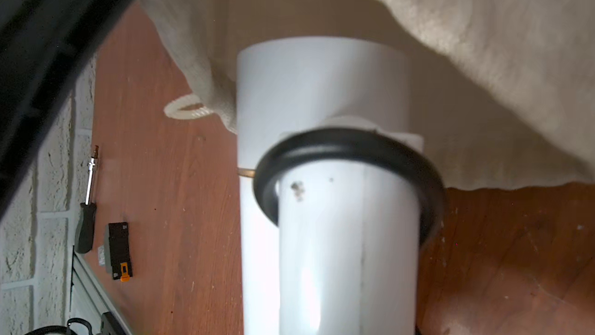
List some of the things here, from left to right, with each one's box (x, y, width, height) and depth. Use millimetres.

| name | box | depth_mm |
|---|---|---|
| black screwdriver | [74, 146, 24, 108] | 498 |
| small black plastic part | [104, 222, 29, 58] | 409 |

